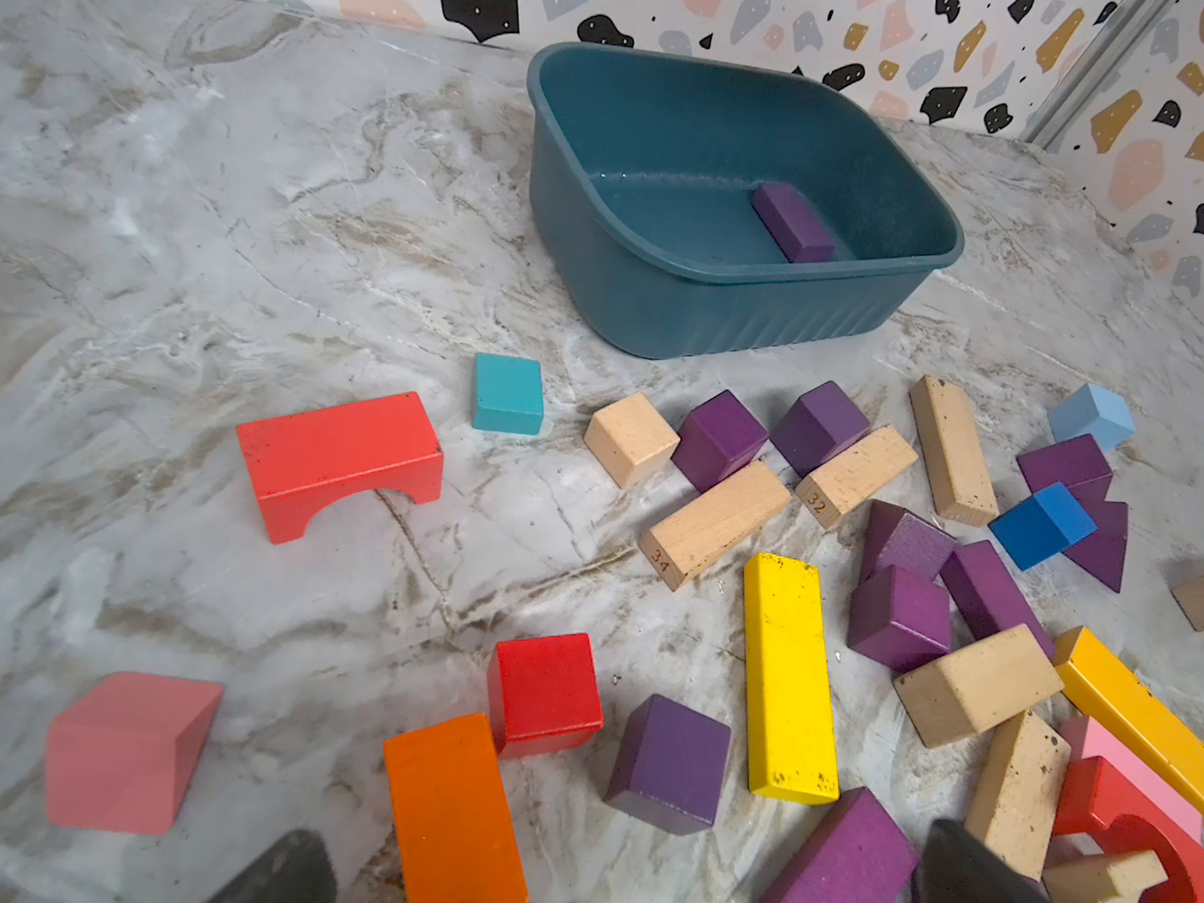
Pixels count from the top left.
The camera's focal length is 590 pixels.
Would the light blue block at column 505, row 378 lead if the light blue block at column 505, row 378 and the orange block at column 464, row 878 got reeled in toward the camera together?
no
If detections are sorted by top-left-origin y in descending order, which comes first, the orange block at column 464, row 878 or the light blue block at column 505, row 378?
the orange block
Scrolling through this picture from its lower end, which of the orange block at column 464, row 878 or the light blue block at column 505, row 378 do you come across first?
the orange block
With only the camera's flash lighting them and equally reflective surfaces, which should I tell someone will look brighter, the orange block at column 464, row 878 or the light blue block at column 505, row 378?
the orange block
